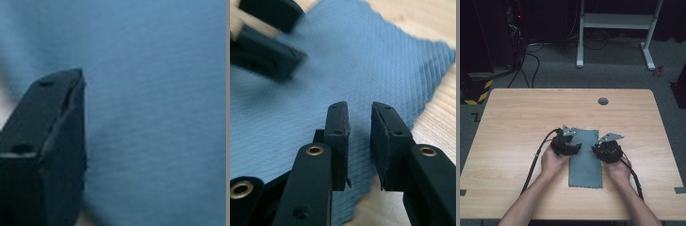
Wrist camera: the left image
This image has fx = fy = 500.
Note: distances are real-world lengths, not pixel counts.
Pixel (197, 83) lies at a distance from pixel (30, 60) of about 35 mm.
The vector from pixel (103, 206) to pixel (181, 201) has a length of 14 mm.
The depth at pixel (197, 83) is 103 mm.
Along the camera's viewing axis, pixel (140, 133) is 98 mm out.
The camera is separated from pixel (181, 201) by 92 mm.
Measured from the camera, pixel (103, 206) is 92 mm away.
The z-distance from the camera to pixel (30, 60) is 106 mm.
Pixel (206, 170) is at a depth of 94 mm.
